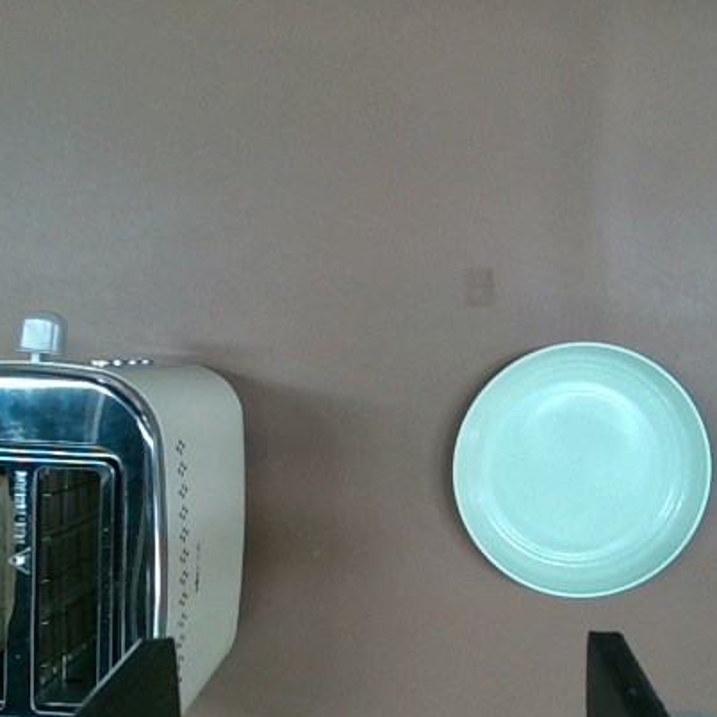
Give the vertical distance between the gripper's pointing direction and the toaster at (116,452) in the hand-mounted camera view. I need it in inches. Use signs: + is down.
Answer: -0.4
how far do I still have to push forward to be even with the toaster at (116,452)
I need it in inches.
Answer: 8.3
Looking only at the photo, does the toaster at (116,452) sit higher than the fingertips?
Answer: yes
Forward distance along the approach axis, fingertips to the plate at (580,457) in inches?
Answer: 15.1
